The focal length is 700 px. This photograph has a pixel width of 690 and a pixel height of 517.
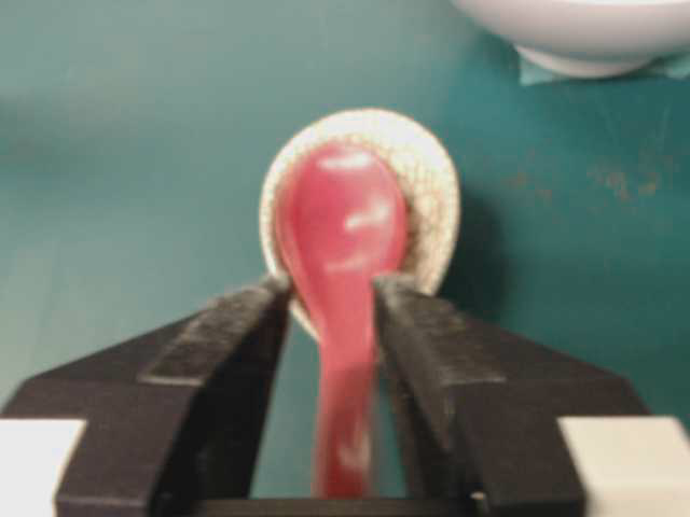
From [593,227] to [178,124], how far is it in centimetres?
16.5

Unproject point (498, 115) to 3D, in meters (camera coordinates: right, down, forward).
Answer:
(0.058, -0.056, 0.258)

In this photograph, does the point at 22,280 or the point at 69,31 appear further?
the point at 69,31

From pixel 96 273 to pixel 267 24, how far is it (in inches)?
5.36

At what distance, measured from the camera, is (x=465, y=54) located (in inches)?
10.95

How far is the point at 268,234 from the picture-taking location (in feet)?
0.699

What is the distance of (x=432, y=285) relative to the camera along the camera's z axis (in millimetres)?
194

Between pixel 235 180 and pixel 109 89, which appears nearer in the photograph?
pixel 235 180

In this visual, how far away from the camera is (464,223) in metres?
0.236

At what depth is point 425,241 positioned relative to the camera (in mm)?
211

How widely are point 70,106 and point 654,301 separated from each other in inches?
9.57

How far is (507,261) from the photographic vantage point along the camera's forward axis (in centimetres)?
22.5

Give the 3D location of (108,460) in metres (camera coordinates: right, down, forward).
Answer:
(-0.026, 0.021, 0.078)

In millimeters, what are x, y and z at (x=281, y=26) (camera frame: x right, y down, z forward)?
(-26, -106, 307)

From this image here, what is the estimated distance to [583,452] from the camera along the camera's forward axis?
3.16 inches

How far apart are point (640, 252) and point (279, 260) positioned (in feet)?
0.369

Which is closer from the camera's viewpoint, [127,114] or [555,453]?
[555,453]

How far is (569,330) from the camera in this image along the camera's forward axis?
0.687ft

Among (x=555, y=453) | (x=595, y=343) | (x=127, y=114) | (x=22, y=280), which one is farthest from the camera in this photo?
(x=127, y=114)

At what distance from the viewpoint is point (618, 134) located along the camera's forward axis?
0.803 feet

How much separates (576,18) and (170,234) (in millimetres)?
152

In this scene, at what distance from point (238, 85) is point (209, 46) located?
0.103 ft

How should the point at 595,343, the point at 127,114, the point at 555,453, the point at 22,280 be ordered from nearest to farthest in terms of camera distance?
the point at 555,453, the point at 595,343, the point at 22,280, the point at 127,114
